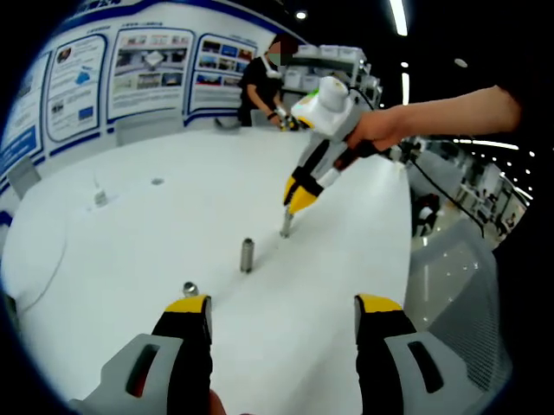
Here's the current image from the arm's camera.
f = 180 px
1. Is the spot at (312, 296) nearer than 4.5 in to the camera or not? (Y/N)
N
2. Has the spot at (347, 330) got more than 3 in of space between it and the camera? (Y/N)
Y
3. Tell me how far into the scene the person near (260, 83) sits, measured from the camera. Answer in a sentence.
It's roughly 46.4 in from the lens.
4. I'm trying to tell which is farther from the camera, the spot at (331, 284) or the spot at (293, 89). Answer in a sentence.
The spot at (293, 89) is farther.
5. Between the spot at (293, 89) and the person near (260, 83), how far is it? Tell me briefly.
Straight line: 51.2 in.
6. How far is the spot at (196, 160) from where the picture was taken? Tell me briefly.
Looks like 22.1 in.
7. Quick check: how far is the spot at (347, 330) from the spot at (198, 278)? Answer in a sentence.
The distance is about 8.3 in.
